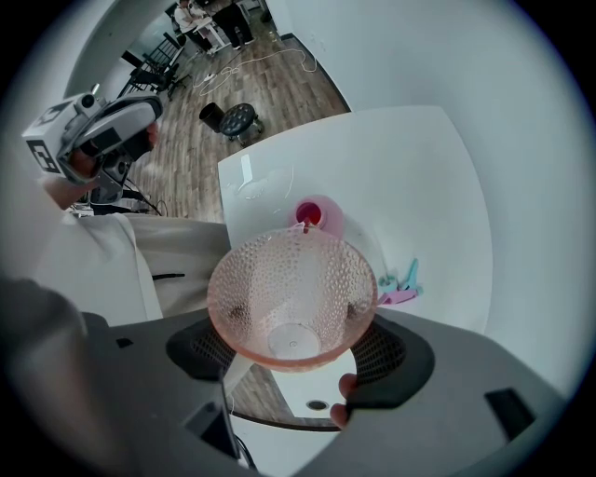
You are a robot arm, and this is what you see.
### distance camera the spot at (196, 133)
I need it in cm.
Roughly 132.0 centimeters.

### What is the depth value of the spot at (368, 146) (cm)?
That's 23.3 centimeters.

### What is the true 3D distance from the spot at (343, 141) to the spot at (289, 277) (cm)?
28.9 centimeters or so.

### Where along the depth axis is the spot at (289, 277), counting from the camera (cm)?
The spot at (289, 277) sits about 7.4 centimeters away.

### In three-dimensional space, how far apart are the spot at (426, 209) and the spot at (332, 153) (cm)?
21.0 centimeters or so.

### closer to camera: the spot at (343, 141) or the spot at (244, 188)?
I'd say the spot at (343, 141).

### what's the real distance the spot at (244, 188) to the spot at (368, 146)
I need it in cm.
The distance is about 27.0 centimeters.

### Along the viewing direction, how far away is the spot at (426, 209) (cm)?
Close to 20.9 centimeters.

